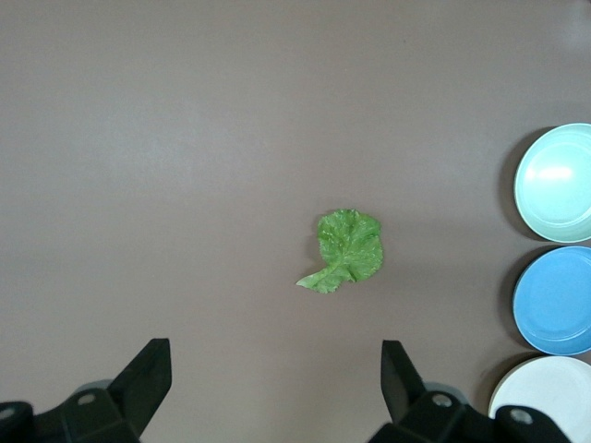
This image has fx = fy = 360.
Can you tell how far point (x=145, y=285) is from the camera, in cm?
Maybe 61.4 cm.

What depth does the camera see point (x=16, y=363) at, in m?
Its depth is about 0.623 m.

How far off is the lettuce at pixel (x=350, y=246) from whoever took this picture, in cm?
Maybe 60.5 cm.

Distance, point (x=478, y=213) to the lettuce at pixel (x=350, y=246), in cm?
Around 23.4 cm.

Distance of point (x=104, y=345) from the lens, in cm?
That's 62.5 cm.

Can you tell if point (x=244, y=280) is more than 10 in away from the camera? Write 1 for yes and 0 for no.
1

